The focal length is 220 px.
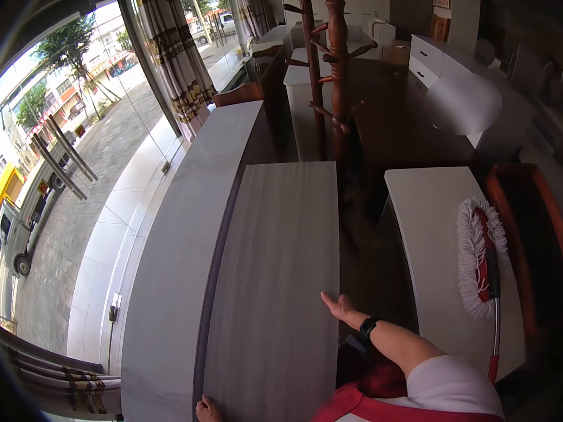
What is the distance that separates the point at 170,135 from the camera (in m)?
2.327

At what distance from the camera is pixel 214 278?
0.682m

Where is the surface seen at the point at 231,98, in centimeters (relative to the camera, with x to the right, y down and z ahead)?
(-33.3, -72.0, 125.3)

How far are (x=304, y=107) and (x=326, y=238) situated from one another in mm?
802

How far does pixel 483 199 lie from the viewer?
0.564m

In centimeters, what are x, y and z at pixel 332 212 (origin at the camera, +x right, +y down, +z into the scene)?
(17.4, 0.6, 73.0)

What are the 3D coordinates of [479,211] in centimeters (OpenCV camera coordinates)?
(70.9, 1.0, 54.2)

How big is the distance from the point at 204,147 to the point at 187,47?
1177 millimetres

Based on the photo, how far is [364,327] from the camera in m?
0.418

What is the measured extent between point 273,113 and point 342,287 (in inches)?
49.07

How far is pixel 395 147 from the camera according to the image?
4.418 ft

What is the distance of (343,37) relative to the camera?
1.599 ft

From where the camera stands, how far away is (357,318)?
0.463 metres

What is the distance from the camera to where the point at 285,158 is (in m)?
1.602

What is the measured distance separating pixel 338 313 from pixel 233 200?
22.79 inches

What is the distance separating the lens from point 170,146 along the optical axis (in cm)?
215.6
